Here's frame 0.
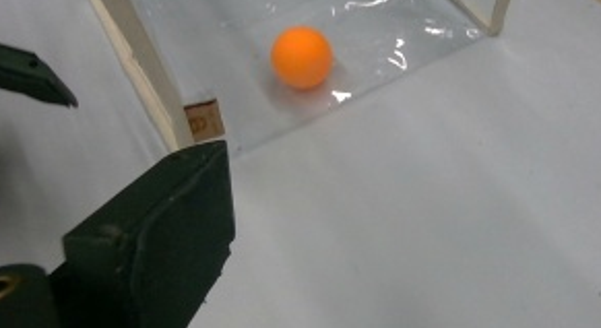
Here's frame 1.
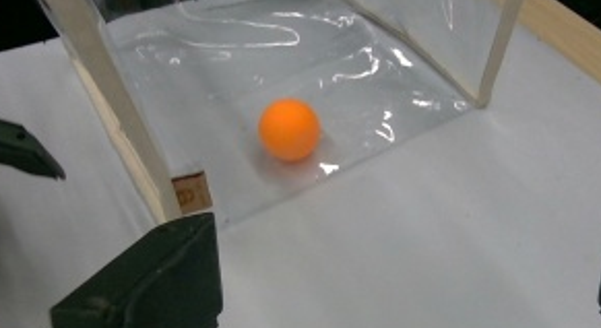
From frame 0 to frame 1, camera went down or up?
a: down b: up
b
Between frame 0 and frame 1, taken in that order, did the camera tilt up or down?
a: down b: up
b
